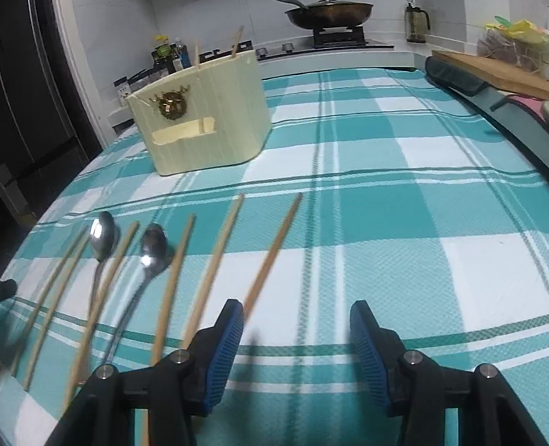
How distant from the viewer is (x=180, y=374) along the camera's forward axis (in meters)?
0.07

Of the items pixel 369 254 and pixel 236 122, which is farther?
pixel 236 122

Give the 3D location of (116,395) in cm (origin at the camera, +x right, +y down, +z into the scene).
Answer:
(-4.9, 5.0, 5.7)

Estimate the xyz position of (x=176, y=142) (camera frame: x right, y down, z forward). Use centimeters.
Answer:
(-12.3, -10.1, 30.8)

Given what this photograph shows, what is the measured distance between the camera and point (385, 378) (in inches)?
2.61

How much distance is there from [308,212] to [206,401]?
17.7cm

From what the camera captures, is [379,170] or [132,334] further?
[379,170]

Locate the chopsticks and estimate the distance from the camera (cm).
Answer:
(217, 255), 20.8 cm

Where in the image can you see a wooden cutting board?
(503,74)

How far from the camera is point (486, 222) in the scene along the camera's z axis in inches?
6.47

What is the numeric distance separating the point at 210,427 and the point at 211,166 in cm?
28.6

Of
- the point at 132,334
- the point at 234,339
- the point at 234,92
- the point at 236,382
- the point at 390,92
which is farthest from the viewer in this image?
the point at 390,92

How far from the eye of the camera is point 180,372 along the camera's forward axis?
70mm

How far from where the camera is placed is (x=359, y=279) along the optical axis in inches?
6.37

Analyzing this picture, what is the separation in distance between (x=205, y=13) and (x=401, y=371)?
146.6 cm

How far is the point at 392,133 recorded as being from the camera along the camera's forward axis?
0.990 ft

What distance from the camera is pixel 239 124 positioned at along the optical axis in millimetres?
290

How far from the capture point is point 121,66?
32.34 inches

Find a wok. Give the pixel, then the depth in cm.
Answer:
[330, 13], 65.6 cm

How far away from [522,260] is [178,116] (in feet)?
1.19
